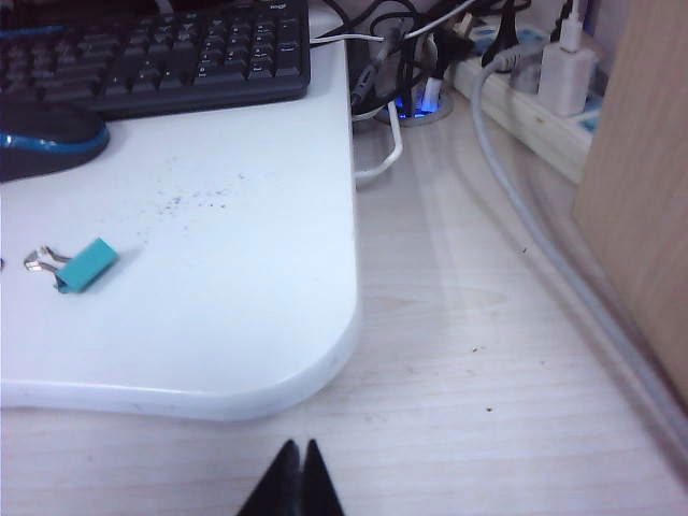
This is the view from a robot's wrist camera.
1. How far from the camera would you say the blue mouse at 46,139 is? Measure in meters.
0.293 m
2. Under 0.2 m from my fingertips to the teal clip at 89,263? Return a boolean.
True
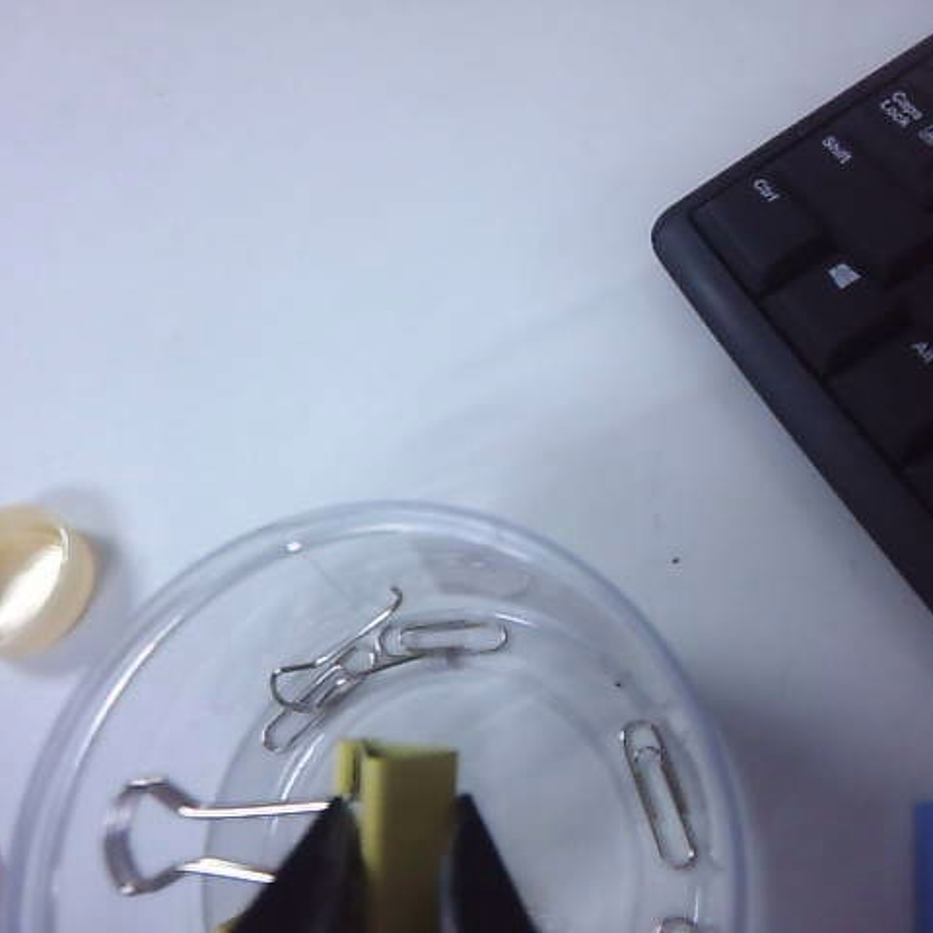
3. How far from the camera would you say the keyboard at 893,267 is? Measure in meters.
0.191 m
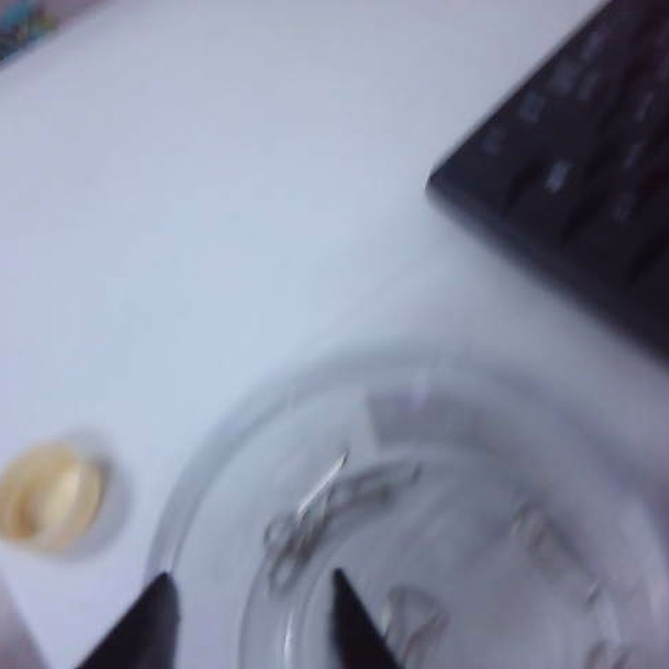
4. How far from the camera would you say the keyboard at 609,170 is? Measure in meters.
0.210 m
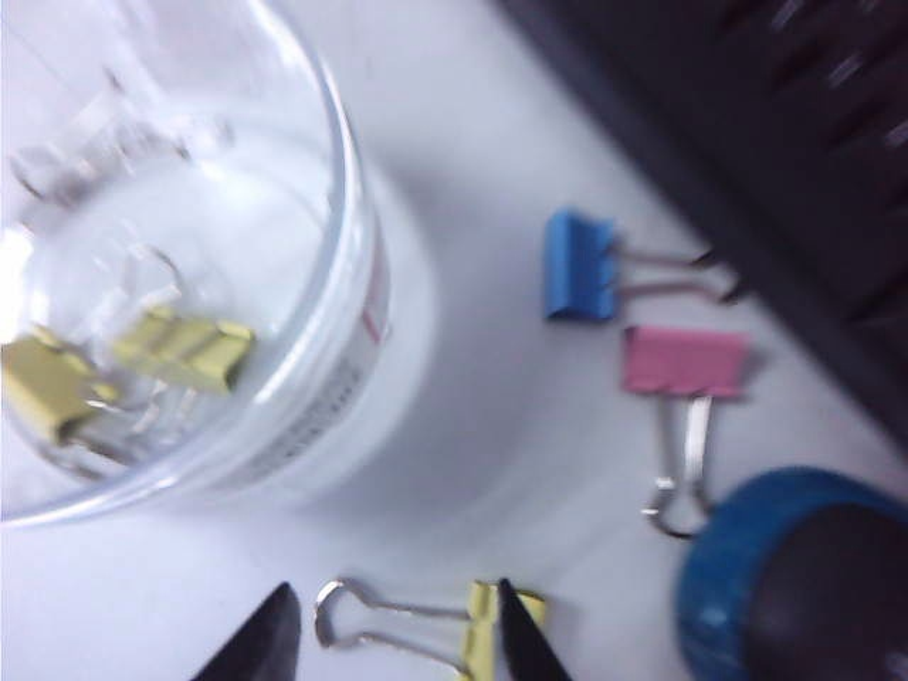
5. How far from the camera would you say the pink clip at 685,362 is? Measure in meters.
0.153 m
